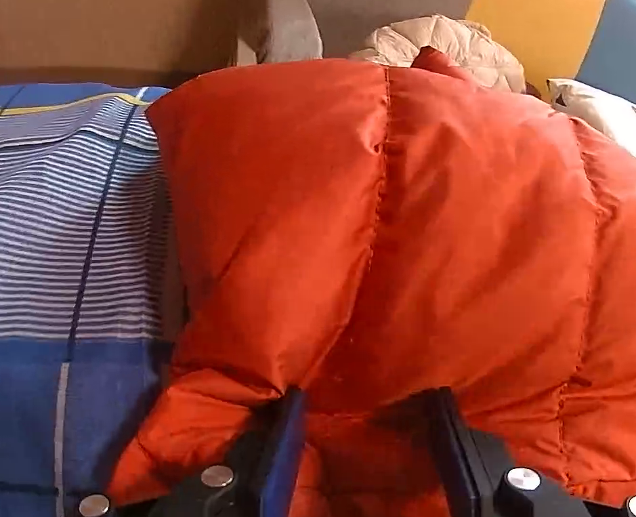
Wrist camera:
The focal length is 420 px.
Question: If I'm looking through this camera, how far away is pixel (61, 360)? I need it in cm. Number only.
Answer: 11.2

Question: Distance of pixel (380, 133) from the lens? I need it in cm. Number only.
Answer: 11.5

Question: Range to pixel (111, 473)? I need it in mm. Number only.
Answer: 97

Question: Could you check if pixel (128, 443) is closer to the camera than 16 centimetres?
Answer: yes

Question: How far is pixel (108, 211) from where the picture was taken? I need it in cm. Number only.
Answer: 15.5

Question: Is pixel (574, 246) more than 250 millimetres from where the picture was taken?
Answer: no

